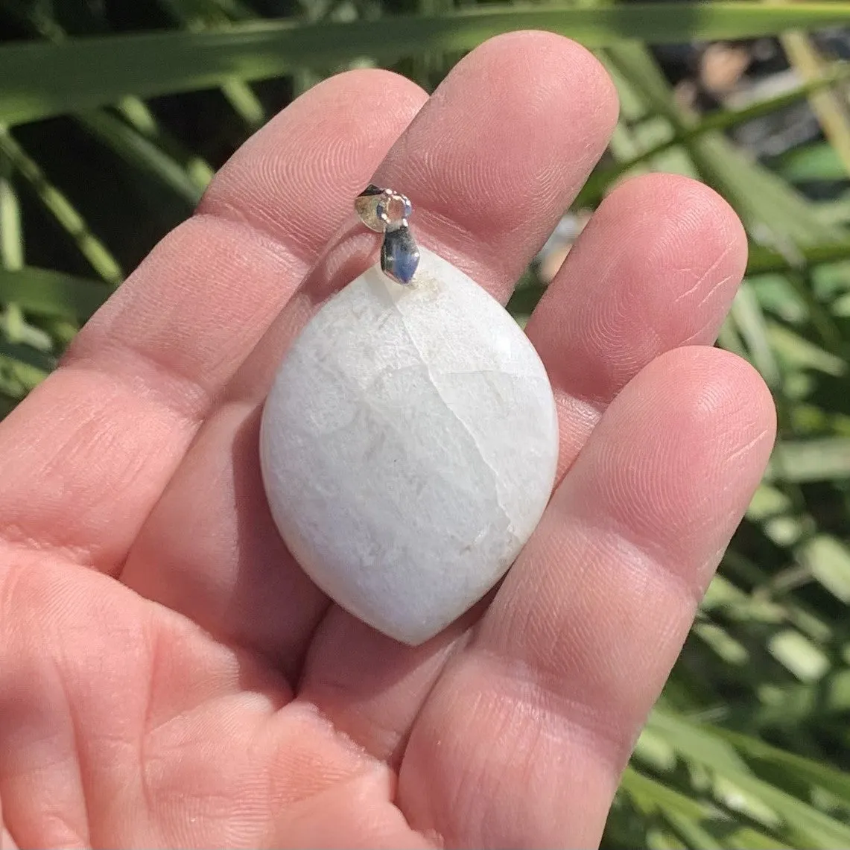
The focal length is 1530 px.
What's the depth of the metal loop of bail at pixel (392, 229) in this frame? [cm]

I'd estimate 16.1 centimeters.

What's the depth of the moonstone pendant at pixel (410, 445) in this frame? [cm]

I'd estimate 16.0 centimeters.

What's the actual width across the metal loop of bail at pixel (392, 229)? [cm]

Somewhere near 0.4 centimeters.

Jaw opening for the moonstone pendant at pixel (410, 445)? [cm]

Best guess: 3.1 centimeters.

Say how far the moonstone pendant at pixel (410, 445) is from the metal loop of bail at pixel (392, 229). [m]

0.023 meters or so.

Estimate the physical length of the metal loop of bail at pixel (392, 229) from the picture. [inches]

around 0.4 inches

